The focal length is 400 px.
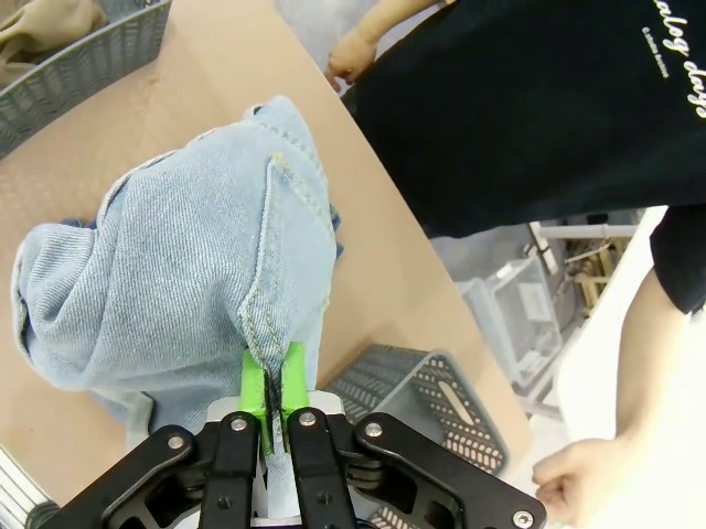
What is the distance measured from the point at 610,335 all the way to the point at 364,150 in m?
0.703

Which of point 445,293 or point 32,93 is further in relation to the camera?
point 445,293

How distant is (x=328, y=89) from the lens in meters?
0.476

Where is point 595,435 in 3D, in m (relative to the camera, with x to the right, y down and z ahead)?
(0.577, 0.392, 0.770)

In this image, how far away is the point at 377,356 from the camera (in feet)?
1.517

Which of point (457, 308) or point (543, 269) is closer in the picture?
point (457, 308)

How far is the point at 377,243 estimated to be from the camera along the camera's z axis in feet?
1.667

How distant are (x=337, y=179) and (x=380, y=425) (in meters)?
0.415

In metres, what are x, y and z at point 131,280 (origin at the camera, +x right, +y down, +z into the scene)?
(-0.071, 0.003, 0.114)

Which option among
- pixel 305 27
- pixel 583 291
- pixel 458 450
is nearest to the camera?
pixel 458 450

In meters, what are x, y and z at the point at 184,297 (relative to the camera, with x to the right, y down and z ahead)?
(-0.056, 0.008, 0.124)

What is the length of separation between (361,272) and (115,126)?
1.140 ft

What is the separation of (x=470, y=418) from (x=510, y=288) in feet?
4.233

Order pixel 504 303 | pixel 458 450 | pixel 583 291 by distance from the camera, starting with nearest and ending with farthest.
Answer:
pixel 458 450, pixel 504 303, pixel 583 291

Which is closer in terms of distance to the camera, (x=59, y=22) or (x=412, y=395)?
(x=59, y=22)

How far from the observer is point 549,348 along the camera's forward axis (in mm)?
1712

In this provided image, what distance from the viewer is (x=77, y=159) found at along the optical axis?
13.87 inches

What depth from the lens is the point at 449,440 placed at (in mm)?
538

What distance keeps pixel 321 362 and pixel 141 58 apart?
0.402 m

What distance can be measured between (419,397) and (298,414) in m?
0.462

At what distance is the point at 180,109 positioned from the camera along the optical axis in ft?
1.314

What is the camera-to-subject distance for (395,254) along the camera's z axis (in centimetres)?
51.9

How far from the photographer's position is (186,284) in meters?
0.124
